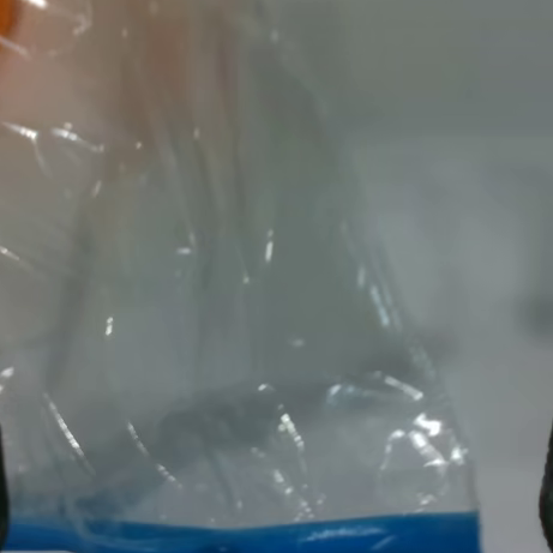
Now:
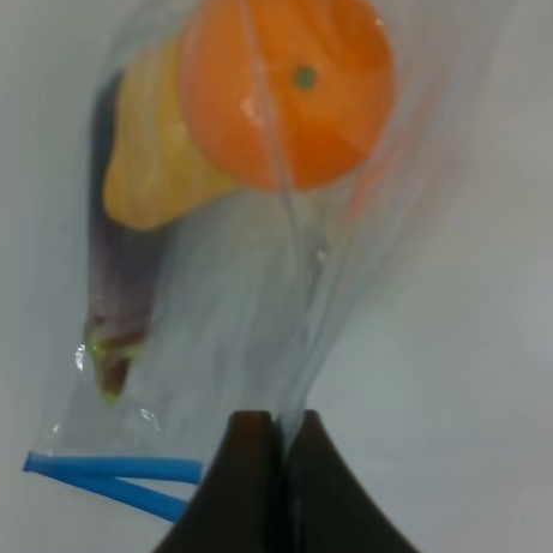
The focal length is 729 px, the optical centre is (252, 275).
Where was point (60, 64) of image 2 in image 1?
out of view
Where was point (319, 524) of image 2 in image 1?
on the gripper
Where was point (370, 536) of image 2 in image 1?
on the gripper
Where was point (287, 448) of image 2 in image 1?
on the gripper
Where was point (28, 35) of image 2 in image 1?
out of view
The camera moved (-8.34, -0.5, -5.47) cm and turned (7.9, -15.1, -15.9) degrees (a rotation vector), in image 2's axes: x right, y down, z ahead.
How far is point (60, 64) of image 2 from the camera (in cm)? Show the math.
Same point in image 1: out of view, so can't triangulate
Estimated depth ≈ 45.2 cm
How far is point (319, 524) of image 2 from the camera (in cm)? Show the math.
Same point in image 1: it moves with the camera, so can't triangulate
Estimated depth ≈ 8.4 cm
